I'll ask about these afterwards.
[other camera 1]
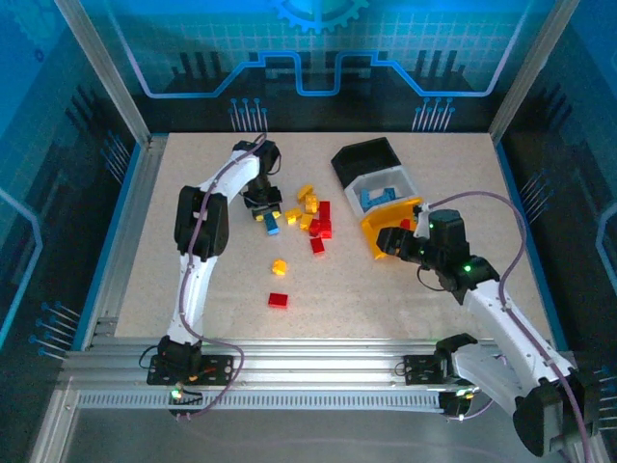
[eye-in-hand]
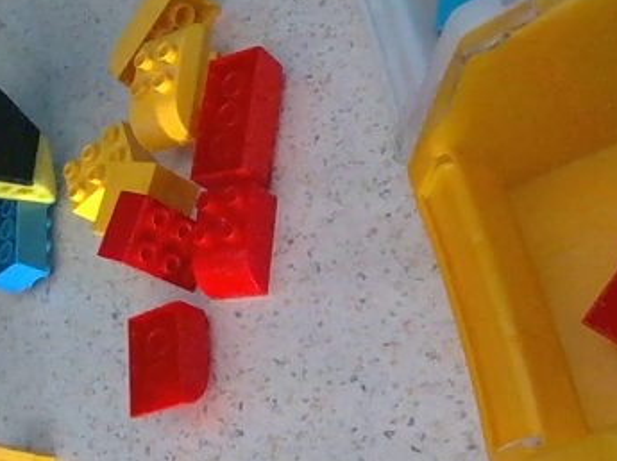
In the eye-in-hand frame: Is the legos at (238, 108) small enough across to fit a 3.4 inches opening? Yes.
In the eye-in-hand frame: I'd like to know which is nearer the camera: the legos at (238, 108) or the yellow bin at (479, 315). Closer: the yellow bin
